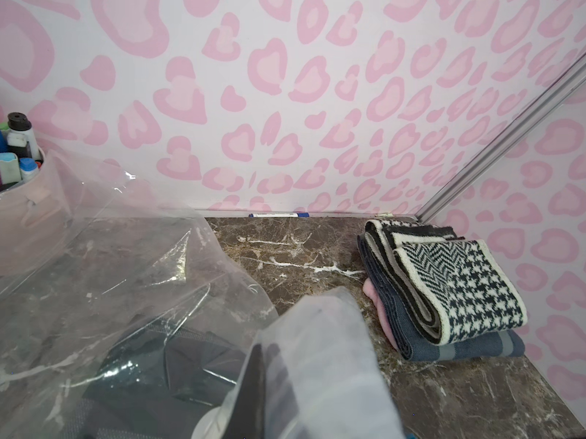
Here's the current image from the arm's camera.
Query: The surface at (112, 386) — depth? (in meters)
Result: 0.23 m
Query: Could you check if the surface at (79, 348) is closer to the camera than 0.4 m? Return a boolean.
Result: true
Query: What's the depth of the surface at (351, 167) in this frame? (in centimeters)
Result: 54 cm
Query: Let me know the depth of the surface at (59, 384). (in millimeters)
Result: 212 mm
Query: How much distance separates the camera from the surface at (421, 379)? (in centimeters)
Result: 41 cm
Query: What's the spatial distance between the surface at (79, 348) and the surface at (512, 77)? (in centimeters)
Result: 81 cm
